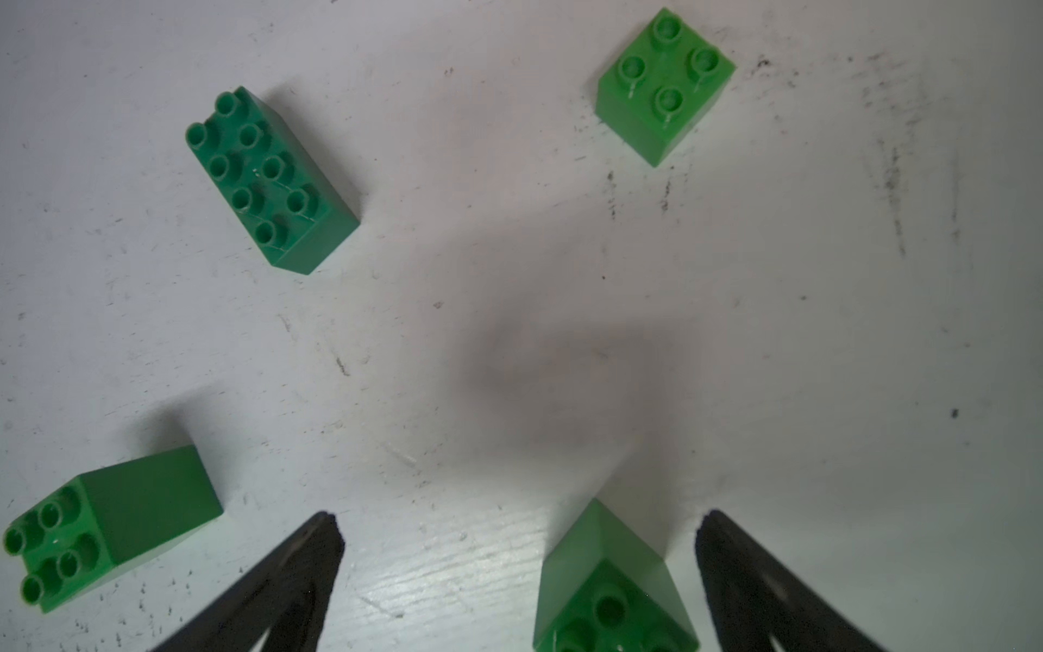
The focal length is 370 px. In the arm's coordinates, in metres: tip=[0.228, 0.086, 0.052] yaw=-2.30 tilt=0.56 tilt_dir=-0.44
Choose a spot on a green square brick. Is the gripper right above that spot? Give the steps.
Green square brick: pixel (607, 569)
Spot straight below the gripper: (541, 473)
Error right in the image ≈ 0.022 m
Error up in the image ≈ -0.011 m
Image right, in the arm's axes = (cos(yaw), sin(yaw)) = (cos(-2.30), sin(-2.30)) = (-0.666, -0.746)
Image up, in the arm's axes = (-sin(yaw), cos(yaw)) = (0.746, -0.666)
Move = error right × image right + error up × image up = 0.022 × (-0.666, -0.746) + (-0.011) × (0.746, -0.666) = (-0.023, -0.009) m
Target = tip + move = (0.228, 0.086) + (-0.023, -0.009) = (0.205, 0.077) m
Length of the move = √((-0.023)² + (-0.009)²) = 0.025 m
Lined up (within 0.02 m)? 0.025 ≥ 0.02, so no
